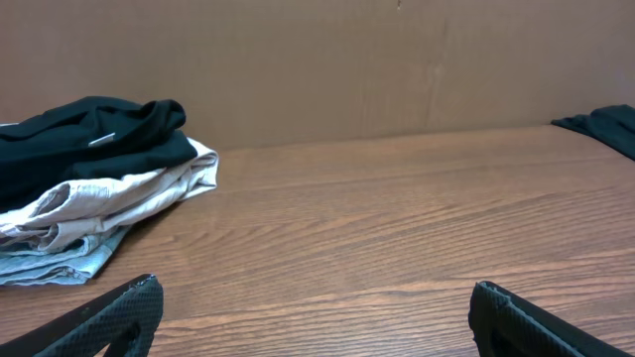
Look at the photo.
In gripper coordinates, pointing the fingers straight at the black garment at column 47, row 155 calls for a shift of 27 centimetres to the left and 4 centimetres down.
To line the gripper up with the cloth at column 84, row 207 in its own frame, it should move 21 centimetres to the left and 8 centimetres down.
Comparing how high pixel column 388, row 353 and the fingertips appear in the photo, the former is lower.
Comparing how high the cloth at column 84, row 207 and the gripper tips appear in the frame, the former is higher.
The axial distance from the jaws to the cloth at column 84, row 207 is 18 centimetres.
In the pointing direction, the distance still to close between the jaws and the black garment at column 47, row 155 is 22 centimetres.
